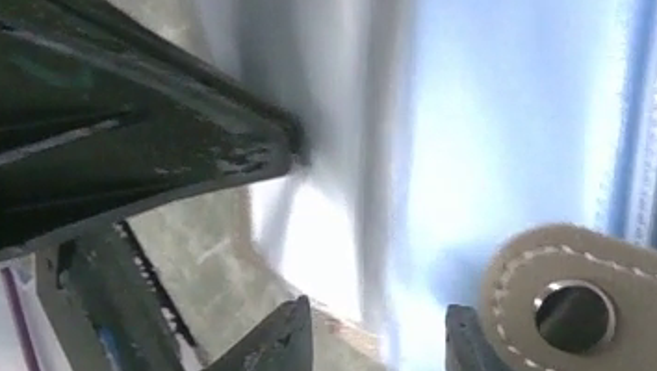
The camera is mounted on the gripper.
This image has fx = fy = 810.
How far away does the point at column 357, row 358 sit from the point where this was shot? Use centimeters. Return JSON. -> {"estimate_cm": 20.5}
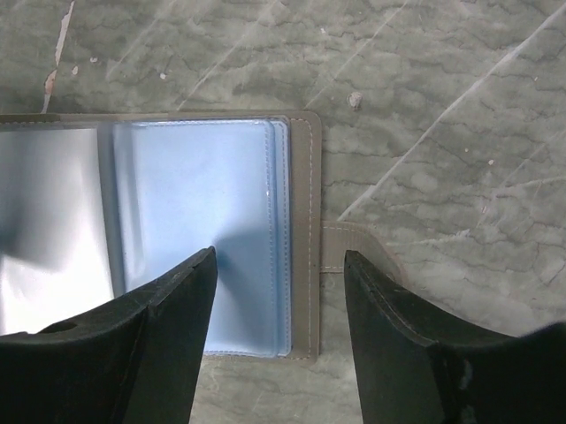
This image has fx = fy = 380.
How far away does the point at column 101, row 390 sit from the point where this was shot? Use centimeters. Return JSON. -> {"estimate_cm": 6.3}
